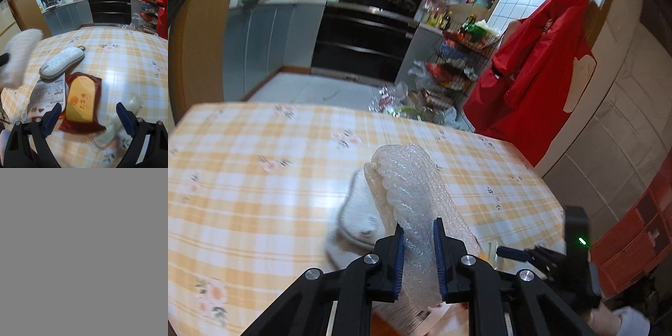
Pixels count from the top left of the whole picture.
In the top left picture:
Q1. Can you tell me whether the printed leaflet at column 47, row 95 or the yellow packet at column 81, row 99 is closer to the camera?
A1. The yellow packet is nearer the lens.

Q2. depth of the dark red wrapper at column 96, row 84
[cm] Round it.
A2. 14 cm, roughly.

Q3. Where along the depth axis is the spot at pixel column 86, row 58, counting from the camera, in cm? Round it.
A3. Its depth is about 24 cm.

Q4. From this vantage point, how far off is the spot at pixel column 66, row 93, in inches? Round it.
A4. Close to 7 in.

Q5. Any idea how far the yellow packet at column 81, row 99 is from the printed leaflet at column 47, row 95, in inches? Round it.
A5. Around 4 in.

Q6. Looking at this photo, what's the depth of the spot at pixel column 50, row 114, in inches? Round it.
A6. I'd estimate 3 in.

